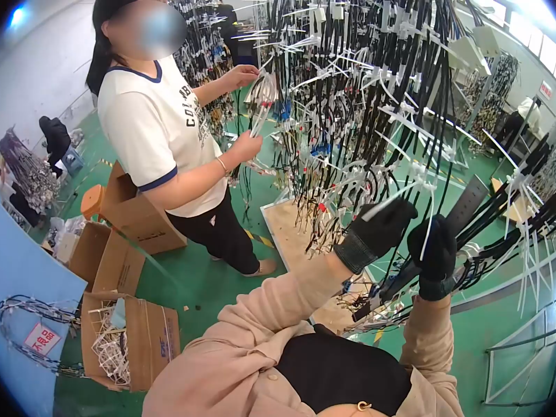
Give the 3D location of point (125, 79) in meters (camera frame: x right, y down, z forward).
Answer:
(-0.337, -0.281, 0.316)

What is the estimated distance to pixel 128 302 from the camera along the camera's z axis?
80.2cm

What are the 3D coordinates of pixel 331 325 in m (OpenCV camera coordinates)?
(0.317, 0.706, 1.132)

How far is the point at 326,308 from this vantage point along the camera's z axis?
119.5cm

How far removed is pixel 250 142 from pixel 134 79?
0.39 metres

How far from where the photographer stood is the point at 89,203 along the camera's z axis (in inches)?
54.38

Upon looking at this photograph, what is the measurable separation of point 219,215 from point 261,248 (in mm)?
896

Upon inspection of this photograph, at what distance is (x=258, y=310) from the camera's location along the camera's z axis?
28.5 centimetres

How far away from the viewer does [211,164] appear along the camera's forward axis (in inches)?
20.54

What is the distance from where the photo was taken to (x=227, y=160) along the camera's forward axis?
1.859 feet

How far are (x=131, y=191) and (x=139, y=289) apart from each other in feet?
2.40

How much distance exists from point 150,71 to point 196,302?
1451 millimetres

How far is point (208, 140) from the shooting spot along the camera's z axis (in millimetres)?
656

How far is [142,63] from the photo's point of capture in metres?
0.38

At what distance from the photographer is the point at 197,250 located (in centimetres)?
160.8

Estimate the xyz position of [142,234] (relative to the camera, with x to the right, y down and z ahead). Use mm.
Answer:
(-990, 194, 1328)
